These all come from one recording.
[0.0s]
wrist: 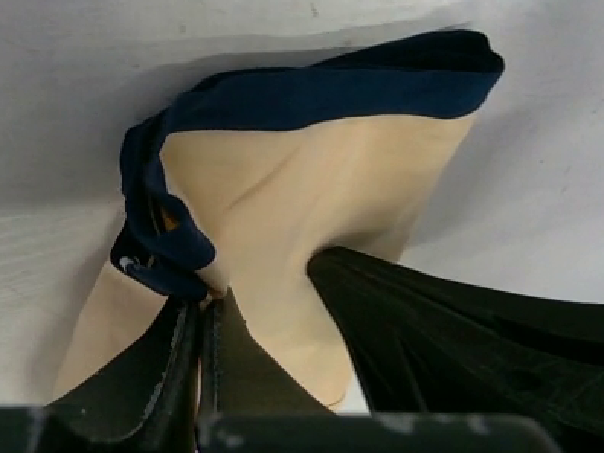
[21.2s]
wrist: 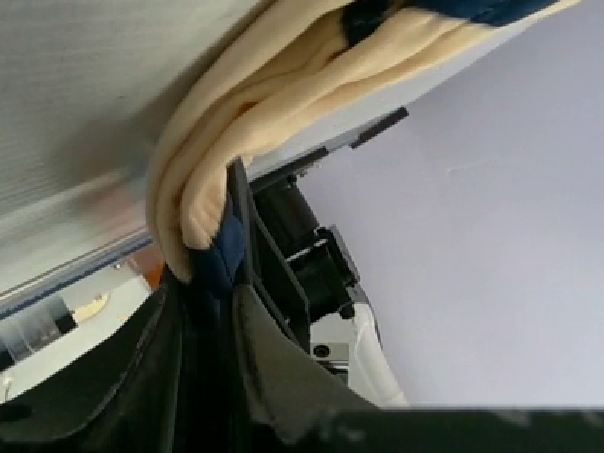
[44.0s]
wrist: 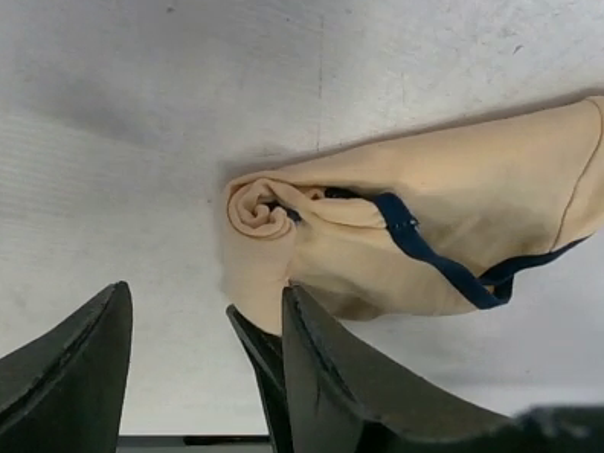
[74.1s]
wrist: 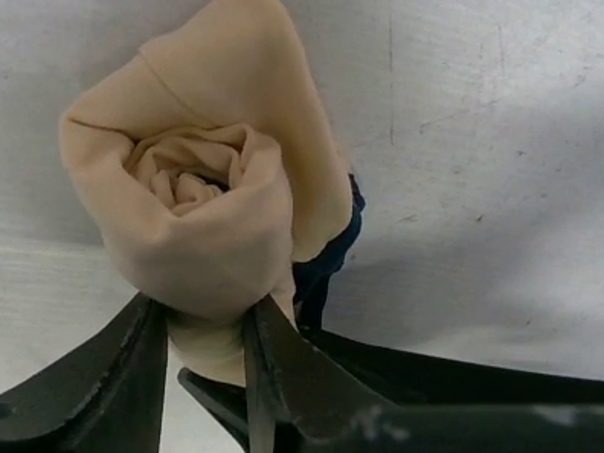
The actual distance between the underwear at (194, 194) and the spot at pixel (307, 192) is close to 29 millimeters.
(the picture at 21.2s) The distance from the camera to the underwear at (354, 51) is 112 millimeters.
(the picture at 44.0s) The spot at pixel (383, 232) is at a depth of 217 millimeters.
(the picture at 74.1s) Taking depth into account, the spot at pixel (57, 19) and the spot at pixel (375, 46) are 67 millimeters apart.
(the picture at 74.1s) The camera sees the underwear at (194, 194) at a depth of 121 millimeters.
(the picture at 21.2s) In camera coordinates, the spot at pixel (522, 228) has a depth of 805 millimeters.
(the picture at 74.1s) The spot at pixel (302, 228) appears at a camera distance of 147 millimeters.
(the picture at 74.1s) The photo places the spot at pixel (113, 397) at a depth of 81 millimeters.
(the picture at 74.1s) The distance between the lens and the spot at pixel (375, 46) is 133 millimeters.
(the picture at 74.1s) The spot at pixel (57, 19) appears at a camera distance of 106 millimeters.
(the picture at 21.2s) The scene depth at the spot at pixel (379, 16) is 109 millimeters.
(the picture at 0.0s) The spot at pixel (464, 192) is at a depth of 251 millimeters.
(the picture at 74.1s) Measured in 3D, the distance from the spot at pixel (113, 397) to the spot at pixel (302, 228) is 75 millimeters.
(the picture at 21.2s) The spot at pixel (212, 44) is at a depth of 113 millimeters.
